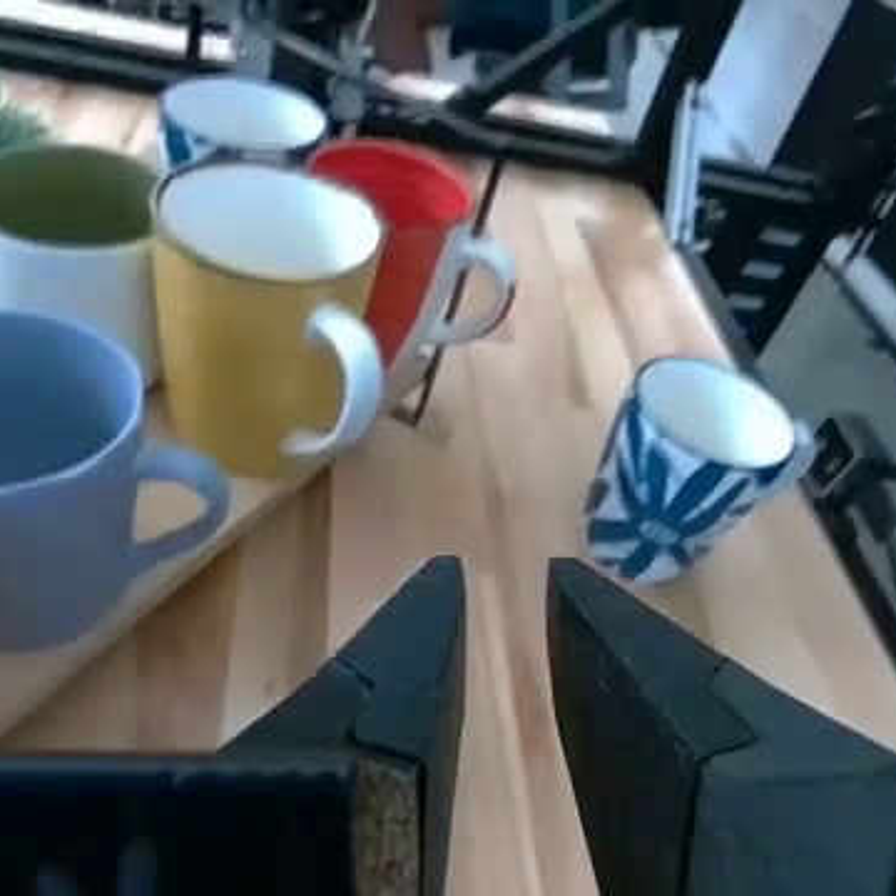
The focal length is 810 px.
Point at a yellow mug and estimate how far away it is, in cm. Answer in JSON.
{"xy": [272, 235], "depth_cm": 34.4}
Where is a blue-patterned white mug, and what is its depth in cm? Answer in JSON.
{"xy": [653, 511], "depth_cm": 40.4}
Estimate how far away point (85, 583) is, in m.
0.28
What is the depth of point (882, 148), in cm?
82.2
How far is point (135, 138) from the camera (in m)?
0.68
